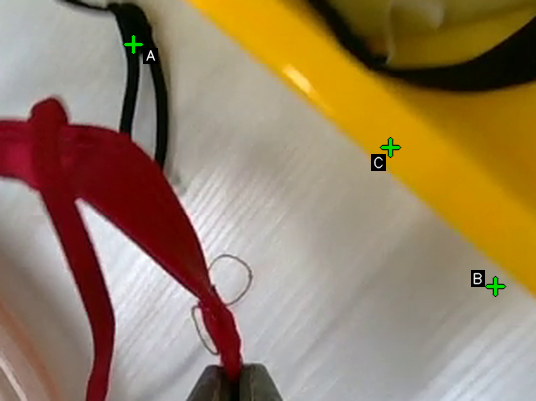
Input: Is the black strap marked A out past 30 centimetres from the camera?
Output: no
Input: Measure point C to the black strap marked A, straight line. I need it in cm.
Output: about 9.7 centimetres
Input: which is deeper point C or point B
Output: point B
